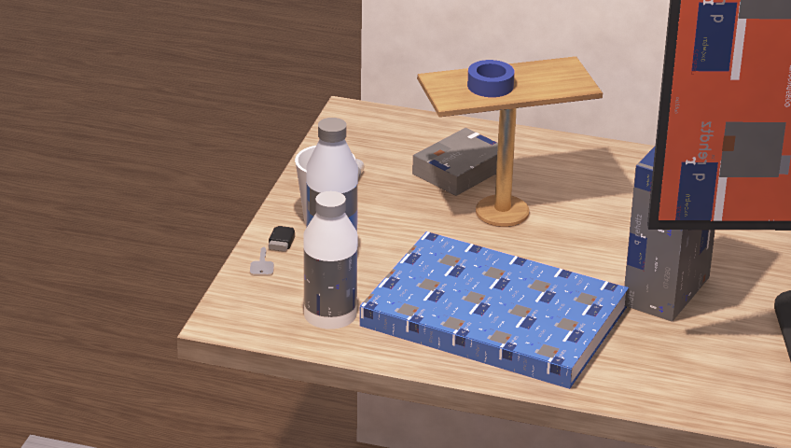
[request] From where this photo was taken, how far away is the spot at pixel column 476, row 342?
(A) 4.22 metres (B) 8.57 metres (C) 2.08 metres
[reply] C
[request] Please tell me the depth of the plug at column 281, row 238 as seen from the camera.
(A) 1.13 metres (B) 2.25 metres
[reply] B
[request] If I'm looking through this camera, how far away is the bottle at column 330, row 264?
(A) 3.49 metres (B) 0.75 metres (C) 2.09 metres (D) 1.25 metres
[reply] C
[request] I'm checking: the box at column 457, row 161 further than 4 metres from the camera?
(A) Yes (B) No
[reply] B
[request] Range to the key at column 262, row 266?
(A) 3.12 metres (B) 2.22 metres
[reply] B
[request] the depth at the spot at pixel column 712, row 190?
(A) 2.02 metres (B) 6.07 metres (C) 3.50 metres
[reply] A
[request] Where along the depth axis is the spot at pixel column 179, row 436, counting from the camera?
(A) 1.85 metres (B) 3.05 metres
[reply] B
